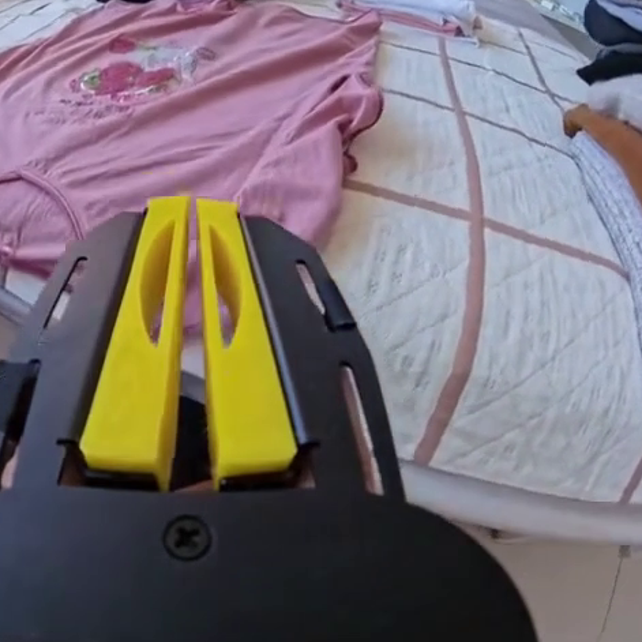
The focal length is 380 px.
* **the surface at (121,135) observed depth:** 281 millimeters
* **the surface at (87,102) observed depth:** 298 millimeters
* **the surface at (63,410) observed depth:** 58 millimeters
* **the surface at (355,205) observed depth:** 284 millimeters
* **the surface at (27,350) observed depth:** 62 millimeters
